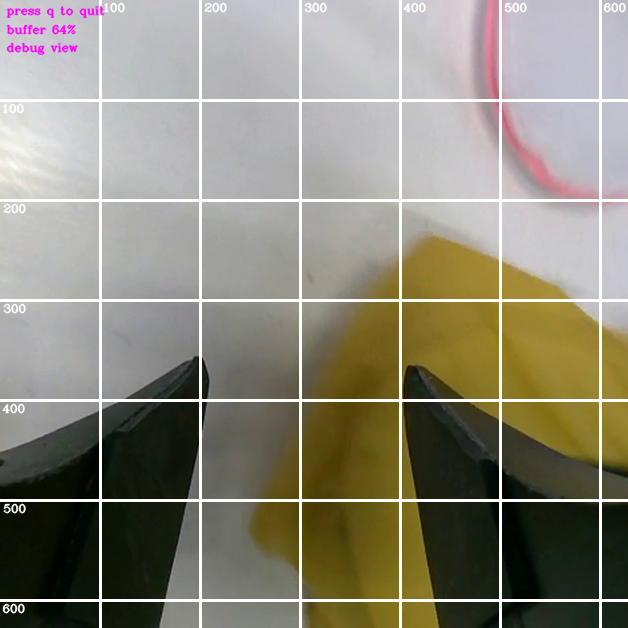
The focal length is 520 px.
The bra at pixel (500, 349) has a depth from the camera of ten inches.
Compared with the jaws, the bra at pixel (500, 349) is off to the right.
